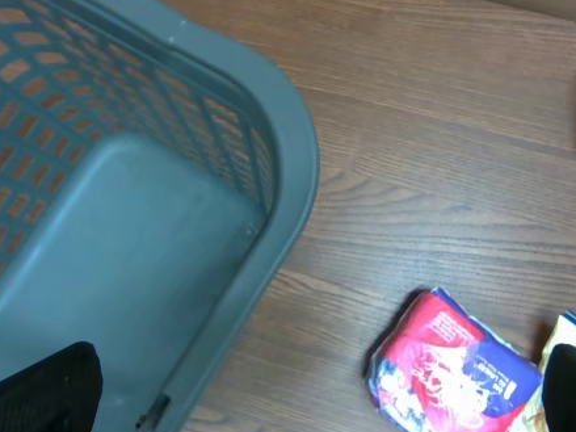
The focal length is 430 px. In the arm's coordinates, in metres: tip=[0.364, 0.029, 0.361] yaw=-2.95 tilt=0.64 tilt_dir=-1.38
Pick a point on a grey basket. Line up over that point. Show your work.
Grey basket: pixel (108, 156)
Where the gripper would land: (312, 310)
Gap right in the picture ≈ -0.226 m
Gap up in the picture ≈ 0.164 m
Picture right, in the arm's axes = (cos(yaw), sin(yaw)) = (cos(-2.95), sin(-2.95)) = (-0.982, -0.190)
Picture up, in the arm's axes = (-sin(yaw), cos(yaw)) = (0.190, -0.982)
Move = gap right × picture right + gap up × picture up = -0.226 × (-0.982, -0.190) + 0.164 × (0.190, -0.982) = (0.253, -0.118) m
Target = tip + move = (0.364, 0.029) + (0.253, -0.118) = (0.617, -0.089) m
Length of the move = √(0.253² + (-0.118)²) = 0.279 m
Already lined up (within 0.02 m)? 0.279 ≥ 0.02, so no
